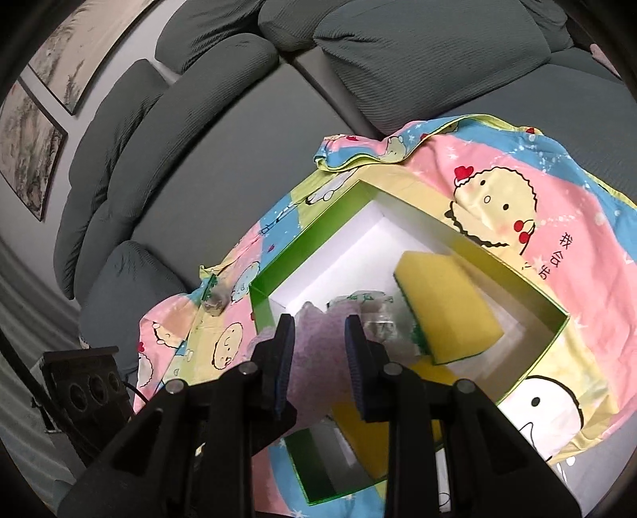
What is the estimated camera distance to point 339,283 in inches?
12.56

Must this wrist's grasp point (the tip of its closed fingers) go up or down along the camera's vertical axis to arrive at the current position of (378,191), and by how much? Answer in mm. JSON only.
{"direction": "up", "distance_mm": 113}

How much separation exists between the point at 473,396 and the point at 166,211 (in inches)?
32.94

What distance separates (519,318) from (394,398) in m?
0.159

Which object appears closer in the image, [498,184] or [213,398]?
[213,398]

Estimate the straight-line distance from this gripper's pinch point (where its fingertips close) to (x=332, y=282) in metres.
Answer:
0.200

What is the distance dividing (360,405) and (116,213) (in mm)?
902

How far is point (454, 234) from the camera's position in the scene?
6.67 inches

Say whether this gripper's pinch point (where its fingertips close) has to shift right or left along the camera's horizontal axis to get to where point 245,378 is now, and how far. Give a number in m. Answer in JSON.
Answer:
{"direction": "left", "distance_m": 0.027}

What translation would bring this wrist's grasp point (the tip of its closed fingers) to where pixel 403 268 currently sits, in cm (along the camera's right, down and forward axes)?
(6.7, -2.9, 6.2)

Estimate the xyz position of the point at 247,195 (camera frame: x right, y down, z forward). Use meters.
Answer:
(-0.207, -0.182, 0.659)

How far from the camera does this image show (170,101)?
0.479 meters

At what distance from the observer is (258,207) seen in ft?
2.215

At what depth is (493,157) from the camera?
0.833 ft

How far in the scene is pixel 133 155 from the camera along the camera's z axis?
53.4 cm

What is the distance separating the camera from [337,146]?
53.4cm

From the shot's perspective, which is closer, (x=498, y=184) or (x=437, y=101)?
(x=498, y=184)

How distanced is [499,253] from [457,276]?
7.6cm

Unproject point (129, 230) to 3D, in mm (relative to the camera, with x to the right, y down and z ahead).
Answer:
(-680, -103, 677)

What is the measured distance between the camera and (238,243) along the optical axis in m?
0.712

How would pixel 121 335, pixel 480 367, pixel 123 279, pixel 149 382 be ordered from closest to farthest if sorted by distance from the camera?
pixel 480 367, pixel 149 382, pixel 123 279, pixel 121 335

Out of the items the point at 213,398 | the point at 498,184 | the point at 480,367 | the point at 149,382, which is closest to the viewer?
the point at 213,398

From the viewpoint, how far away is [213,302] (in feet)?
1.580

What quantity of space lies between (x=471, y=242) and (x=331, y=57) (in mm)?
517

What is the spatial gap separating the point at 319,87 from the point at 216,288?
0.566 meters

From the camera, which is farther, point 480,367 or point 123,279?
point 123,279

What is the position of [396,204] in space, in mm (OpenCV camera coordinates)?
(81, -58, 246)
